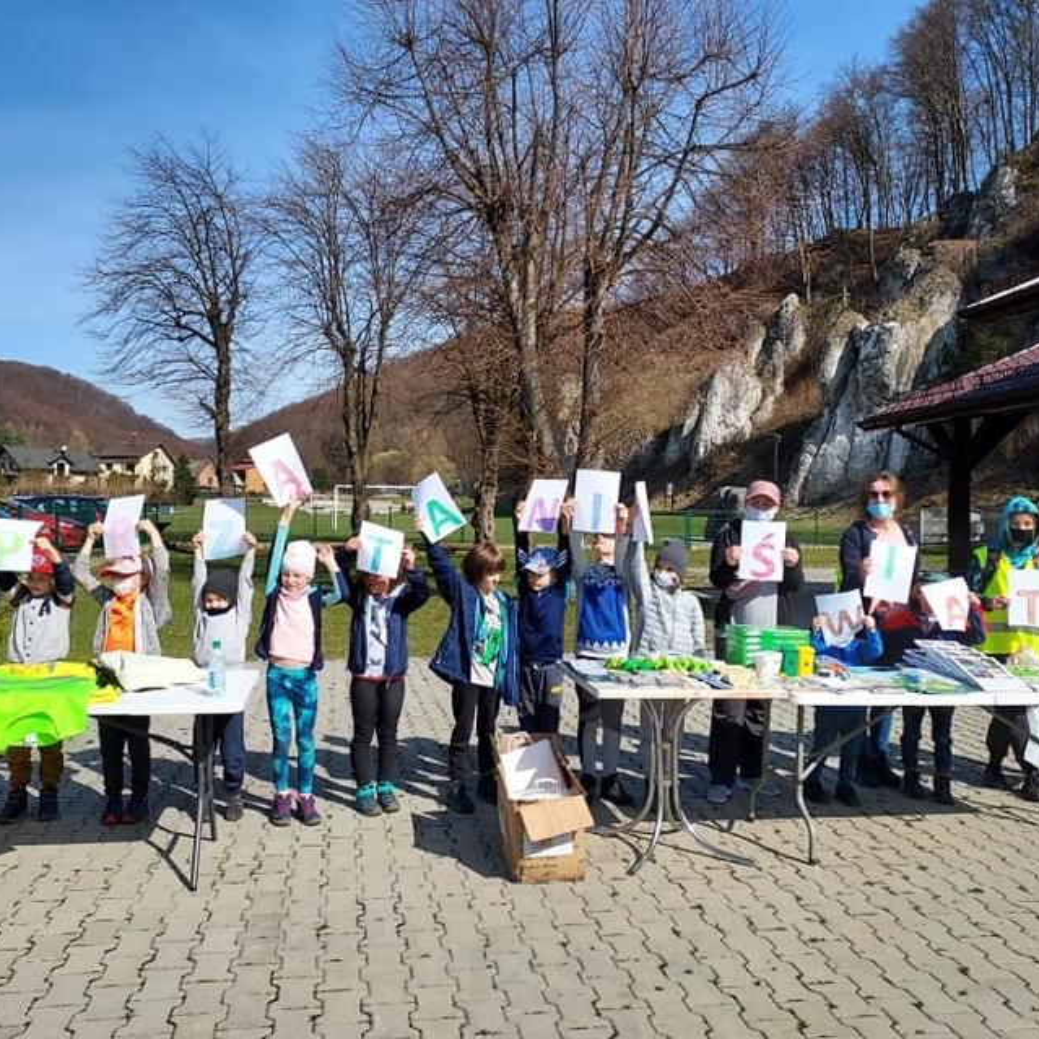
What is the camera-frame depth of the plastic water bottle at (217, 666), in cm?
514.1
